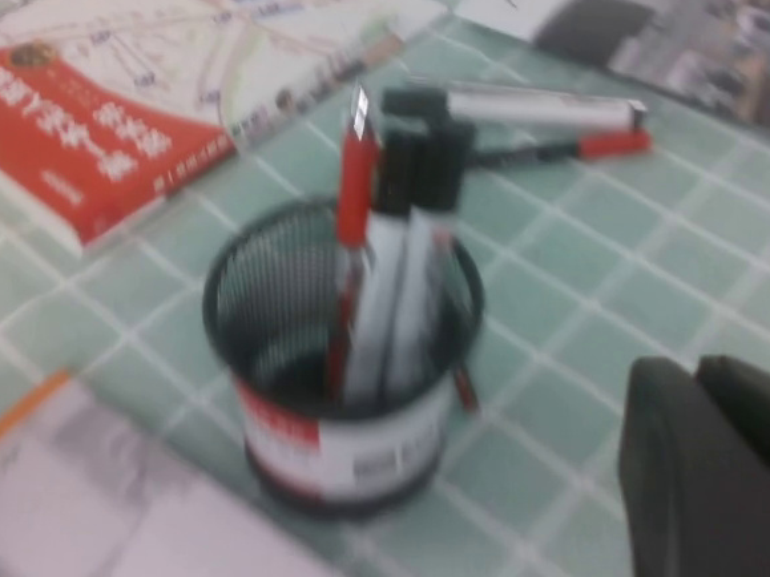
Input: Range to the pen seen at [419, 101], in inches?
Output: 18.7 inches
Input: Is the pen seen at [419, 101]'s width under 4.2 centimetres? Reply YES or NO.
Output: YES
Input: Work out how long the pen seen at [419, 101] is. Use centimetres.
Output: 15.5 centimetres
